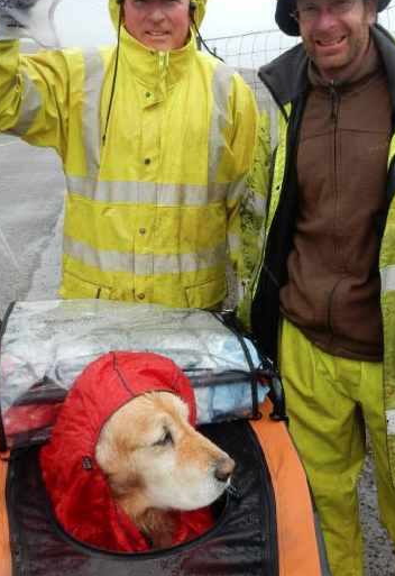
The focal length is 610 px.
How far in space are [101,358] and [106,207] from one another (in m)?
0.92

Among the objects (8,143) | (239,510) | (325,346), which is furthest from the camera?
(8,143)

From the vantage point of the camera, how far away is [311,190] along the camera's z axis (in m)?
2.26

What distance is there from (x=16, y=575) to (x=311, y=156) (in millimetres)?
1611

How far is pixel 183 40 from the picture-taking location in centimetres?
261

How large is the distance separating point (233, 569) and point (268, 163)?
151 centimetres

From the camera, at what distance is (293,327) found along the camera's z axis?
2.47 meters

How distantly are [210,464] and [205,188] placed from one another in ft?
4.18

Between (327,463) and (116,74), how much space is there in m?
1.83

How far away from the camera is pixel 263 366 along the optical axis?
82.8 inches

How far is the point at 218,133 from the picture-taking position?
2.60 meters

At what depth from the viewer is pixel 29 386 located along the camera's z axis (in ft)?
6.19

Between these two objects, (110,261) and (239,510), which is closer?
(239,510)

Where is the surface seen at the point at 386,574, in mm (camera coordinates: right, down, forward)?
(867, 1307, 2846)

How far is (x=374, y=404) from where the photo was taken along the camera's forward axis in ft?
7.45

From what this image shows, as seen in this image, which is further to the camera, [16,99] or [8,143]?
[8,143]

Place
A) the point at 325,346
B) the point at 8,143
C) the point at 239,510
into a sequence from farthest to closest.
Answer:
the point at 8,143 → the point at 325,346 → the point at 239,510

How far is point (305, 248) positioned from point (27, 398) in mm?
1156

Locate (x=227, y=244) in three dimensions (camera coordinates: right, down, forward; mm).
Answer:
(141, -208, 2884)

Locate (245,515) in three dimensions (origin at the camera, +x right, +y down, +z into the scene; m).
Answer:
(0.14, 0.64, 1.77)

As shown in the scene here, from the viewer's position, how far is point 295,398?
8.25ft

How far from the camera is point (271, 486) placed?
1.83 m

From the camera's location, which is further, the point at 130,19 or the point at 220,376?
the point at 130,19
